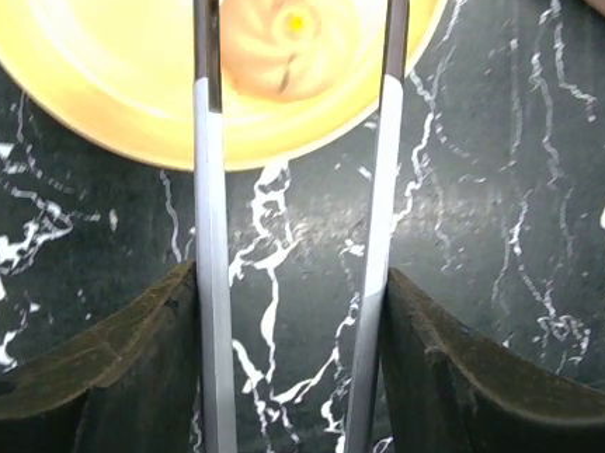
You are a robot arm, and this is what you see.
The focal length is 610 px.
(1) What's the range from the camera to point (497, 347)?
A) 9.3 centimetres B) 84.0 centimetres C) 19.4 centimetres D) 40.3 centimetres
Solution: A
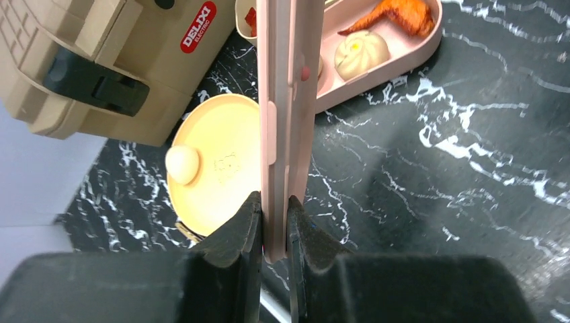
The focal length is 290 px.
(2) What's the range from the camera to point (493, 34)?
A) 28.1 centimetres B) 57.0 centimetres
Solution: A
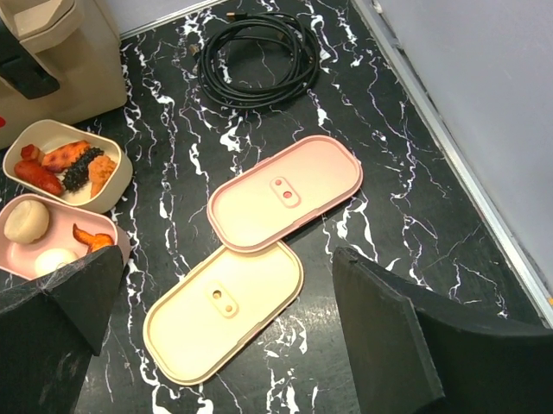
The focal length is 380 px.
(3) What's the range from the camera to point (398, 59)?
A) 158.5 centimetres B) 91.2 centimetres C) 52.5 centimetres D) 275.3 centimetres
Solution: C
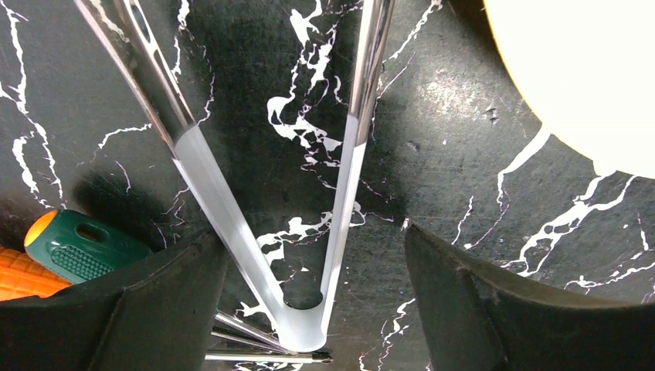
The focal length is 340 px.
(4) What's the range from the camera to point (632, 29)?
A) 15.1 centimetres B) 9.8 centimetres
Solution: B
